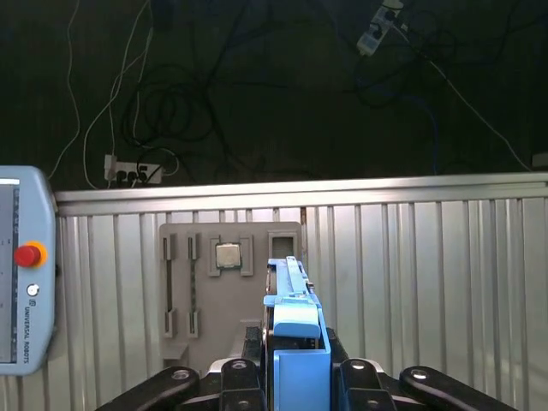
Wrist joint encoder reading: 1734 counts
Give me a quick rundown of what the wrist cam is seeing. The gripper reaches in from the bottom, with a blue part in the middle, over a ribbed metal work surface. A grey fixture plate with a small silver square piece sits on the surface, and a light blue Universal Robots pendant is at the left edge. Beyond the surface is a dark area with loose cables and power strips.
Which one's nearer, point (478, 108) or the ribbed table at (427, 283)? ribbed table at (427, 283)
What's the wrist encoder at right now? 1734 counts
If I'm looking through this camera, how far away is point (495, 232)? (Unit: centimeters) 49.3
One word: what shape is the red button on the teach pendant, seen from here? Round
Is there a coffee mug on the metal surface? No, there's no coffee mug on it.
From the camera's point of view, is point (365, 305) or the spot at (295, 321) farther away? point (365, 305)
